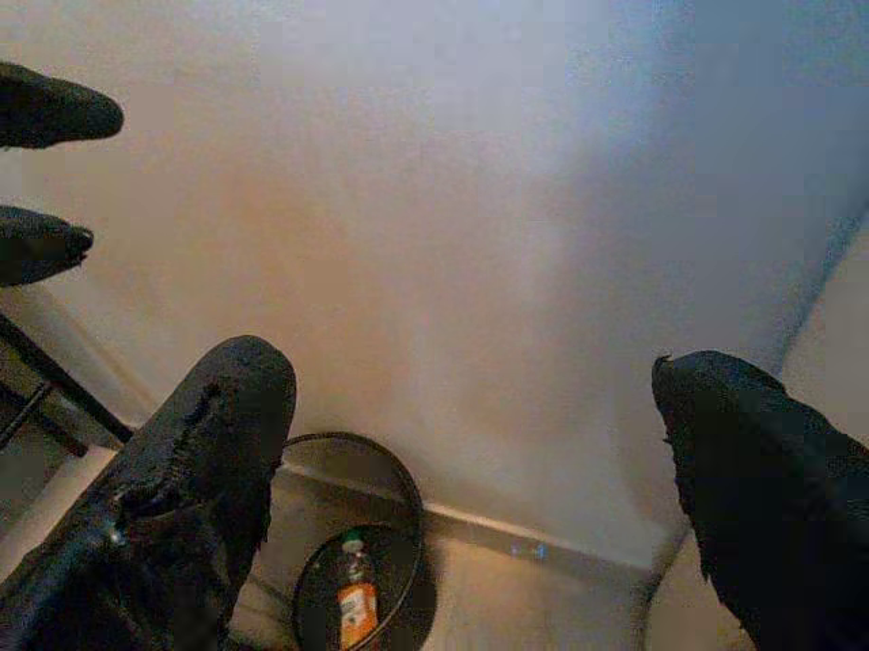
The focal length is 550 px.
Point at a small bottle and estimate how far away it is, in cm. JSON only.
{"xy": [357, 597], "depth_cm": 80.5}
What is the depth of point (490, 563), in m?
0.81
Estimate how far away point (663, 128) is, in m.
0.29
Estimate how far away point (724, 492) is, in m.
0.08
